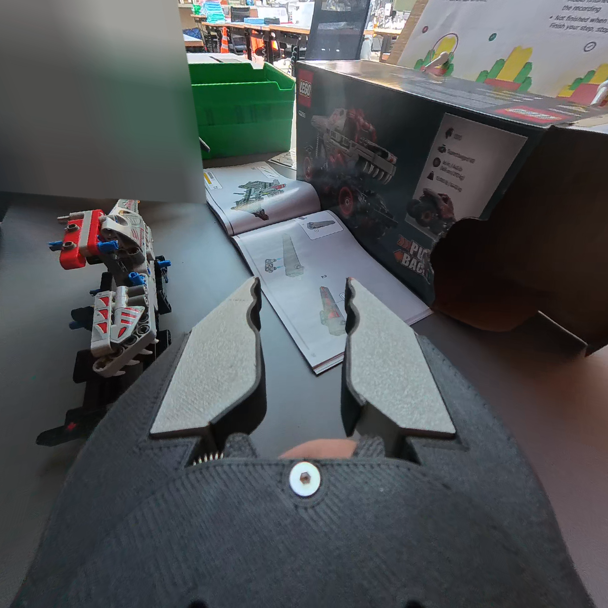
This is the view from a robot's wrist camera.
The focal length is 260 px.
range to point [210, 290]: 9.6 inches
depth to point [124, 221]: 6.5 inches
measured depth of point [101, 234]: 6.0 inches
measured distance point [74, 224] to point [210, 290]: 4.4 inches
